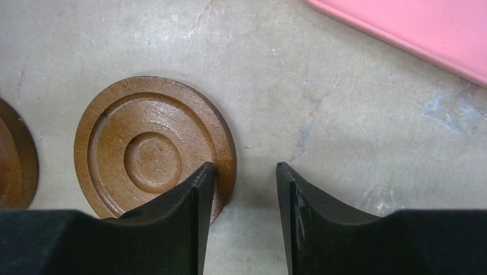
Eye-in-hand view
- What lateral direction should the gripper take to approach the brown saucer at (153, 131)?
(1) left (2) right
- (1) left
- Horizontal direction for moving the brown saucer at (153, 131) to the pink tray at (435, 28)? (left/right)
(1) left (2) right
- (2) right
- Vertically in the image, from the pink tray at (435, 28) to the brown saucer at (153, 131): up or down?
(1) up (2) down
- (2) down
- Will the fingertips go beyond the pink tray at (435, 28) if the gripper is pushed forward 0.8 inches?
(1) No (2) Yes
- (1) No
